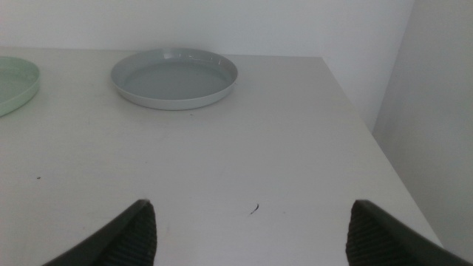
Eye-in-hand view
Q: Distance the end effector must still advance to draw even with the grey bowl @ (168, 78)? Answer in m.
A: 0.419 meters
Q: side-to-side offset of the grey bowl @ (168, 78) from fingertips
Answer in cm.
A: 11.6 centimeters to the left
